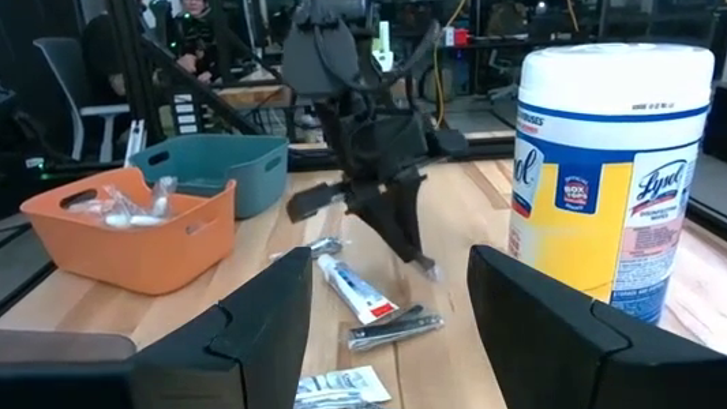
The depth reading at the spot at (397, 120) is 36.8 cm.
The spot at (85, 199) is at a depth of 51.2 cm.
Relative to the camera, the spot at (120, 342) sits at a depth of 23.9 cm.
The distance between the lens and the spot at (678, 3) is 378.7 cm.
